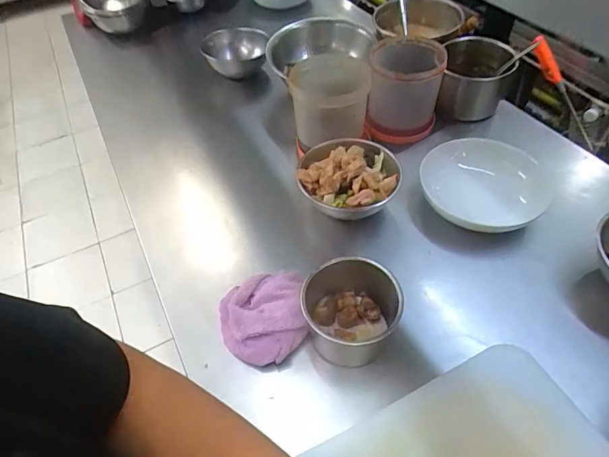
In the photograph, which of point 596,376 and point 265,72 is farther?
point 265,72

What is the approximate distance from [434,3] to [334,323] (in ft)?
2.73

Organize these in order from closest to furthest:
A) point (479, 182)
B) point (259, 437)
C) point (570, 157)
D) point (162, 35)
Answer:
point (259, 437)
point (479, 182)
point (570, 157)
point (162, 35)

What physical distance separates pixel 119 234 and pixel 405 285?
60.77 inches

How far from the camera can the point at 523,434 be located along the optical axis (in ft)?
1.45

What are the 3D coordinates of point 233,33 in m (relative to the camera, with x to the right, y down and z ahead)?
(-0.176, -0.483, 1.009)

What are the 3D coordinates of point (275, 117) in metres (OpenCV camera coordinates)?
(-0.072, -0.274, 1.006)

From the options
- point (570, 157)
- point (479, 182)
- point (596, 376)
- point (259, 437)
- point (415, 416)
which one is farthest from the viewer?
point (570, 157)

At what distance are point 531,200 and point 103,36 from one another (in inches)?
49.71

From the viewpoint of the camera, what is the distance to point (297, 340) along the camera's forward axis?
53.7cm

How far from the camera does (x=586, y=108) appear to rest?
112.2cm

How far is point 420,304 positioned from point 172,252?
854mm

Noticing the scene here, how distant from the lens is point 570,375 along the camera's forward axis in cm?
55.2

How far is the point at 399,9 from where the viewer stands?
0.98 metres

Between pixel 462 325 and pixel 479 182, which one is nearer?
pixel 462 325

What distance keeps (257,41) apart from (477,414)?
0.94 metres

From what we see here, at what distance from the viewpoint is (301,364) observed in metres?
0.54

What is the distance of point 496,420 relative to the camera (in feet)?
1.49

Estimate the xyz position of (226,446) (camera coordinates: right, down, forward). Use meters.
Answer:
(-0.065, 0.181, 0.338)

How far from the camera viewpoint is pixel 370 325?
1.887 ft

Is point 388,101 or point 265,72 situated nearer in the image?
point 388,101

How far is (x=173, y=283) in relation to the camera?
4.137 ft

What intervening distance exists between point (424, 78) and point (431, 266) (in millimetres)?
334
